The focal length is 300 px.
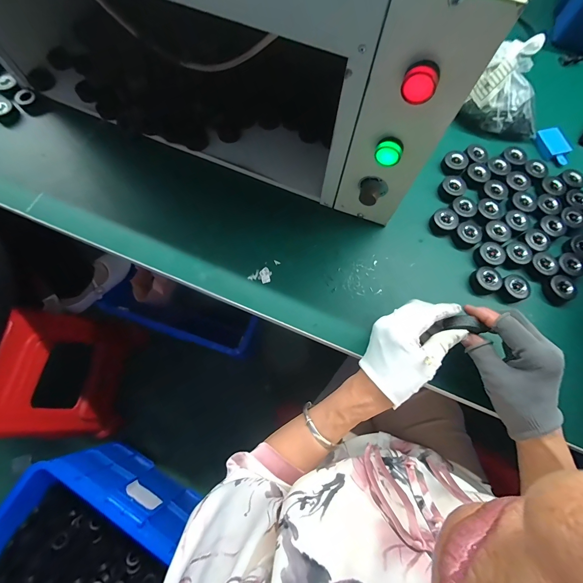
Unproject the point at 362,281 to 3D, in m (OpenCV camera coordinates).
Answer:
(0.103, -0.015, 0.430)

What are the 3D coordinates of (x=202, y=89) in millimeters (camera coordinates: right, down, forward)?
(-134, -305, 445)

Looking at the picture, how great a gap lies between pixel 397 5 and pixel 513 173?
0.378 meters

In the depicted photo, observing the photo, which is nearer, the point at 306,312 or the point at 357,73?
the point at 357,73

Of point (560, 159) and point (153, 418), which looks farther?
point (153, 418)

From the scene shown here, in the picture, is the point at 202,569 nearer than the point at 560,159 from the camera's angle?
Yes

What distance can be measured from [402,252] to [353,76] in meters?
0.244

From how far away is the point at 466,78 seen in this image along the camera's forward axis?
0.777 ft

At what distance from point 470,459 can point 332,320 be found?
1.117 feet

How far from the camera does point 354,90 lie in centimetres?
28.4

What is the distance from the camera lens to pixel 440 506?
286 mm

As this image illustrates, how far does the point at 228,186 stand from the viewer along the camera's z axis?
0.478 meters

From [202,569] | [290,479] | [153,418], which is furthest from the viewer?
[153,418]

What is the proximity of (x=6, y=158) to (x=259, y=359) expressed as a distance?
0.806 m

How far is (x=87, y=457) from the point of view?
2.700ft

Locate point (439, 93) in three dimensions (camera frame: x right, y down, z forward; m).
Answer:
(0.127, -0.170, 0.253)

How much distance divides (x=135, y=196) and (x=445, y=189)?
484 millimetres

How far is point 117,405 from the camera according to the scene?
0.931 metres

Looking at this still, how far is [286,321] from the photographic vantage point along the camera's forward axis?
1.331 feet

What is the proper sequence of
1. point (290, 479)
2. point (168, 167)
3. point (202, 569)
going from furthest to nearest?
point (168, 167)
point (290, 479)
point (202, 569)

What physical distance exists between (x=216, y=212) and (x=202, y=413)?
2.655 feet

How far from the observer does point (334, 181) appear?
40.6 centimetres

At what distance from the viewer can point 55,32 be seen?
52.7cm
